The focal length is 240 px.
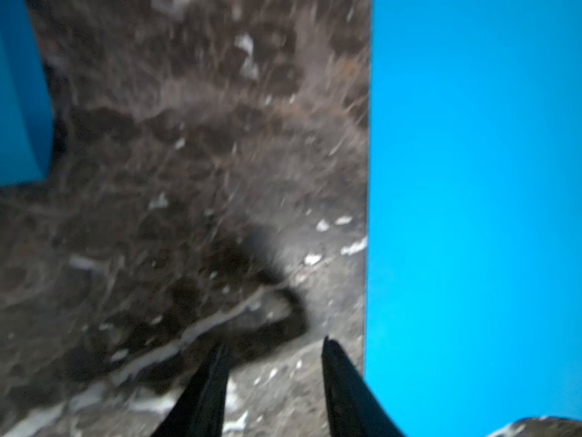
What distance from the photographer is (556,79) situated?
4.90 inches

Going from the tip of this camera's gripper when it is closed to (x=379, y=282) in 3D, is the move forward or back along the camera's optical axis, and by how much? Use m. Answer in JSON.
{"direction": "forward", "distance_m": 0.021}

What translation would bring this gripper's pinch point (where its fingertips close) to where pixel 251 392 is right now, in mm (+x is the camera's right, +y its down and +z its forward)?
(-9, 22, 10)

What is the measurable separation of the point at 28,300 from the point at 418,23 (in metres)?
0.160

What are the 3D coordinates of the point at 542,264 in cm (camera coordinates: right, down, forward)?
(14.3, 2.4, 15.3)

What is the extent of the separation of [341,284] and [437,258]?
0.169 feet

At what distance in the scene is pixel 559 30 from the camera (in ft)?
0.390

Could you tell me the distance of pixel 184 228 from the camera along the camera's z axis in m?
0.081

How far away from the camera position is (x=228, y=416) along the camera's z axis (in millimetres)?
104

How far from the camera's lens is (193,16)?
0.226 feet

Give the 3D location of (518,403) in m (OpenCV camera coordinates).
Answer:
(0.153, 0.117, 0.182)

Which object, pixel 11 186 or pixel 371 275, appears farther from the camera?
pixel 371 275

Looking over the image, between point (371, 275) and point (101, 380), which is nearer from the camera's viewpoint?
point (101, 380)

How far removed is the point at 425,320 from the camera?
0.433 ft

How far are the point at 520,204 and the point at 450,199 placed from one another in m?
0.047

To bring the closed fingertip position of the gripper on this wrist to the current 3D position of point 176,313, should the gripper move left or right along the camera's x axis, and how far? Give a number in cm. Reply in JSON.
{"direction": "left", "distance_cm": 3.4}

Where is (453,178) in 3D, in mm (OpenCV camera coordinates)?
(73, -17, 117)

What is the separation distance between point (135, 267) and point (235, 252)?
0.034 m

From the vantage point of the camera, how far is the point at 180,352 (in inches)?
3.55

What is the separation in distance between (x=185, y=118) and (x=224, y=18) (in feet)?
0.101

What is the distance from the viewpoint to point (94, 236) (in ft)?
0.236

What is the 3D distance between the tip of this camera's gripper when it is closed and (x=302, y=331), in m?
0.018

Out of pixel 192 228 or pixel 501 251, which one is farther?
pixel 501 251

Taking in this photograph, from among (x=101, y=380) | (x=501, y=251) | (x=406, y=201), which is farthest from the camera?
(x=501, y=251)

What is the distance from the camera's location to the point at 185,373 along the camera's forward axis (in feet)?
0.305

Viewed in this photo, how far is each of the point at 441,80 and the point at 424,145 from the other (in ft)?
0.080

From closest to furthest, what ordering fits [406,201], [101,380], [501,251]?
[101,380]
[406,201]
[501,251]
